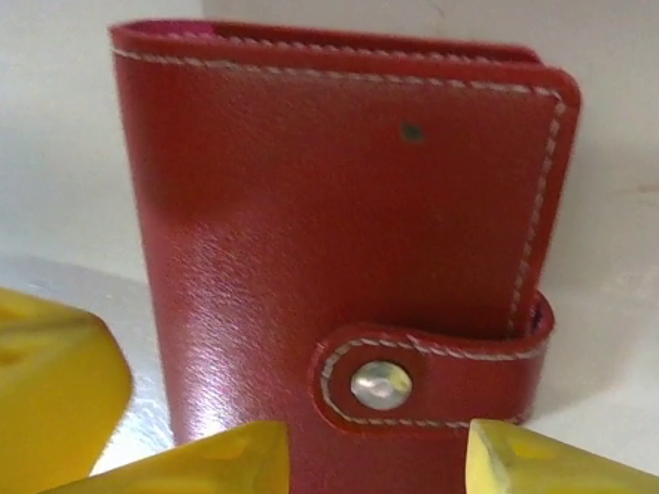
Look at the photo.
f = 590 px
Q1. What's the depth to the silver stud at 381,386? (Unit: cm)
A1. ~9.5 centimetres

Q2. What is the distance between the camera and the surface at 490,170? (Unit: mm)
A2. ~82 millimetres

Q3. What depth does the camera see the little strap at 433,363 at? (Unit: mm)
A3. ~92 millimetres

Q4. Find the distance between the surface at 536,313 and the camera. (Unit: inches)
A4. ~3.8 inches

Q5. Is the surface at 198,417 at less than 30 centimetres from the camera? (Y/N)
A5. Y

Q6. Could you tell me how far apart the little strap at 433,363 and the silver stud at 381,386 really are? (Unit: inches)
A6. ~0.4 inches

